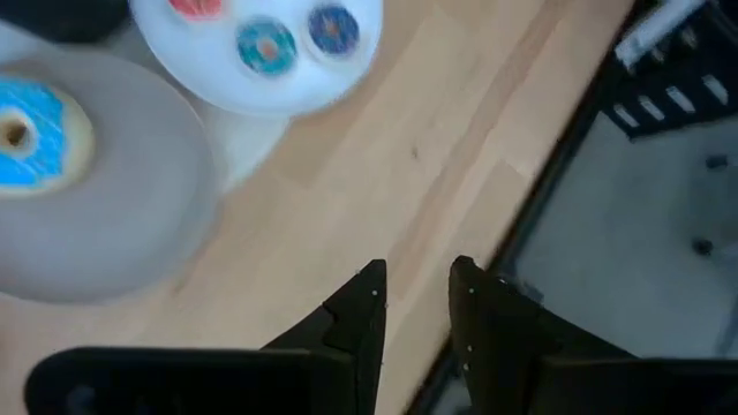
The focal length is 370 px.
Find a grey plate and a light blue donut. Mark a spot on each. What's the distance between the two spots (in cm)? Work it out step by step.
Grey plate: pixel (98, 238), depth ≈ 28.5 cm
Light blue donut: pixel (27, 97), depth ≈ 25.0 cm
Offset across the image ≈ 10.0 cm
Depth offset = 28.5 − 25.0 = 3.5 cm
Straight-line distance = √(offset across the image² + depth offset²) = √(10.0² + 3.5²) = 10.6 cm
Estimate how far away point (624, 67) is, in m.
0.431
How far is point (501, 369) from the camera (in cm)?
6.8
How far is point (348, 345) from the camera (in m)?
0.061
